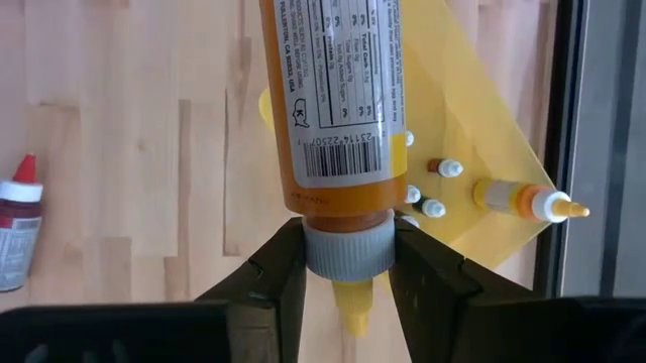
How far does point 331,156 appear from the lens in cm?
7.6

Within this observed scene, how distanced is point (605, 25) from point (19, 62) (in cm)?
61.1

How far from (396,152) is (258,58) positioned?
0.282 metres

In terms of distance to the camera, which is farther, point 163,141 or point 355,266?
point 163,141

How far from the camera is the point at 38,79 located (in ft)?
0.971

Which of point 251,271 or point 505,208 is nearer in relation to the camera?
point 251,271

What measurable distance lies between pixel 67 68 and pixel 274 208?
0.231 meters

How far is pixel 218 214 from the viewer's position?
329 mm

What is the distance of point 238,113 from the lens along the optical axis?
12.80 inches

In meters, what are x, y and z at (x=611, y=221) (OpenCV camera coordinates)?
(0.353, 0.051, 0.395)

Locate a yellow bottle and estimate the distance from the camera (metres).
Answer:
[333,96], 0.072 metres

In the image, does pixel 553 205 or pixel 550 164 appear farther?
pixel 550 164

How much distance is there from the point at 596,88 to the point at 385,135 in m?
0.441

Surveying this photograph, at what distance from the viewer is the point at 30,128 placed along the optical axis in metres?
0.298

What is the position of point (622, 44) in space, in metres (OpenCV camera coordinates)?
(0.354, -0.158, 0.383)

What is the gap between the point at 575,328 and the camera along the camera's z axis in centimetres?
3.8

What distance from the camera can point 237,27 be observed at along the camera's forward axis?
0.319 meters

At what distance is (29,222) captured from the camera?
0.927 ft
